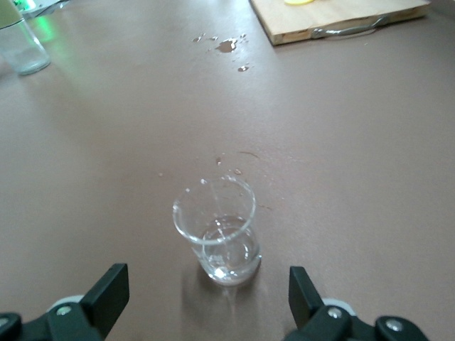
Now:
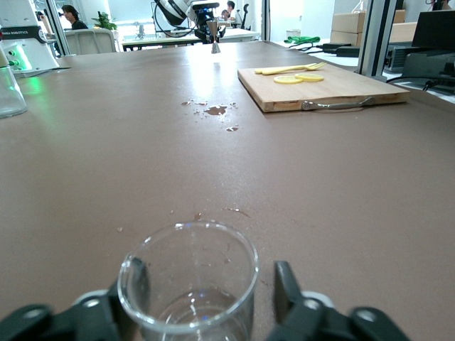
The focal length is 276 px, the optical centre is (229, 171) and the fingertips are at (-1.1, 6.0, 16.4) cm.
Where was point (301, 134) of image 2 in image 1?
[309, 69]
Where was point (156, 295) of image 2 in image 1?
[196, 220]
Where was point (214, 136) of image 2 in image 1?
[227, 78]
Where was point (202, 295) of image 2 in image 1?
[224, 220]
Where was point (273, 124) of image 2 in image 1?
[282, 59]
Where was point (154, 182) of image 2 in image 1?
[180, 132]
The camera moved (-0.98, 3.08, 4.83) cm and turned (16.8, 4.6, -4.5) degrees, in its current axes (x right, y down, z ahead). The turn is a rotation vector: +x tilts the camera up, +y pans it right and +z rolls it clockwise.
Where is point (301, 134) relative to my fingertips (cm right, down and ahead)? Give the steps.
Same point in image 1: (309, 69)
Lens distortion: small
Corrected for the turn = (309, 69) rotated by (-16.8, -4.6, 4.5) degrees = (286, 160)
Shift in y = 160 - 134 = 26 px
Pixels from centre = 160 - 171 = -11 px
Depth = (focal length * move down - pixels from centre * move ahead) / shift = (276 * 3.08 - (-11) * 4.83) / 26 = (850.08 - (-53.13)) / 26 = 903.21 / 26 = 34.7 cm
Right of the camera = (x - centre x) * depth / focal length = (301 - 229) * 34.7 / 276 = 9.1 cm
Down from the camera = (y - centre y) * depth / focal length = (134 - 171) * 34.7 / 276 = -4.7 cm
From the fingertips = (right, down, depth) - fingertips = (9.1, -4.7, 34.7) - (-1.1, 6.0, 16.4) = (10.2, -10.7, 18.3) cm
Would the fingertips close on that exact spot? no
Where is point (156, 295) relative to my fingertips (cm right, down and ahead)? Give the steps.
Same point in image 1: (196, 220)
Lens distortion: small
Corrected for the turn = (196, 220) rotated by (-16.8, -4.6, 4.5) degrees = (161, 308)
Shift in y = 308 - 295 = 13 px
Pixels from centre = 308 - 171 = 137 px
Depth = (focal length * move down - pixels from centre * move ahead) / shift = (276 * 3.08 - 137 * 4.83) / 13 = (850.08 - 661.71) / 13 = 188.37 / 13 = 14.5 cm
Right of the camera = (x - centre x) * depth / focal length = (156 - 229) * 14.5 / 276 = -3.8 cm
Down from the camera = (y - centre y) * depth / focal length = (295 - 171) * 14.5 / 276 = 6.5 cm
From the fingertips = (right, down, depth) - fingertips = (-3.8, 6.5, 14.5) - (-1.1, 6.0, 16.4) = (-2.7, 0.5, -1.9) cm
Would the fingertips close on that exact spot? maybe
